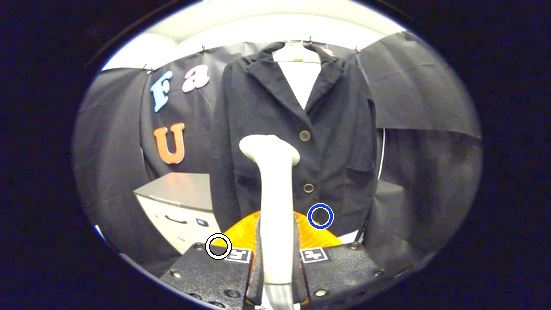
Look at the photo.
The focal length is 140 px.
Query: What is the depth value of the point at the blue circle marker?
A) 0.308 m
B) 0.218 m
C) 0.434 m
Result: A
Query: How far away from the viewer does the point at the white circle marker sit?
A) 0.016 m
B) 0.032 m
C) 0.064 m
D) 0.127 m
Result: C
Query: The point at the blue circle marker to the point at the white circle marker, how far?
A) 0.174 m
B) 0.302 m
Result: B
